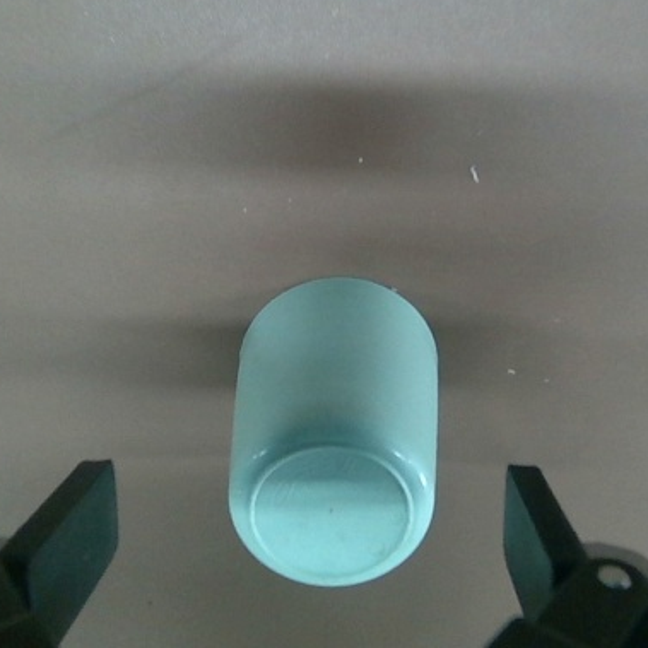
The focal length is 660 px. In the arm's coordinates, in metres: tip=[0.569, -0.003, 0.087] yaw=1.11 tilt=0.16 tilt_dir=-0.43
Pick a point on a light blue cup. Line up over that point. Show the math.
Light blue cup: at (335, 390)
Going straight down, the gripper lands at: (318, 479)
Offset right in the image ~ 0.005 m
Offset up in the image ~ 0.013 m
Image right, in the arm's axes = (cos(yaw), sin(yaw)) = (cos(1.11), sin(1.11)) = (0.445, 0.896)
Image up, in the arm's axes = (-sin(yaw), cos(yaw)) = (-0.896, 0.445)
Move = offset right * image right + offset up * image up = 0.005 * (0.445, 0.896) + 0.013 * (-0.896, 0.445) = (-0.009, 0.010) m
Target = tip + move = (0.569, -0.003) + (-0.009, 0.010) = (0.560, 0.007) m
Distance to move = sqrt((-0.009)**2 + 0.010**2) = 0.013 m
Lined up before moving (within 0.02 m)? 0.013 < 0.02, so yes
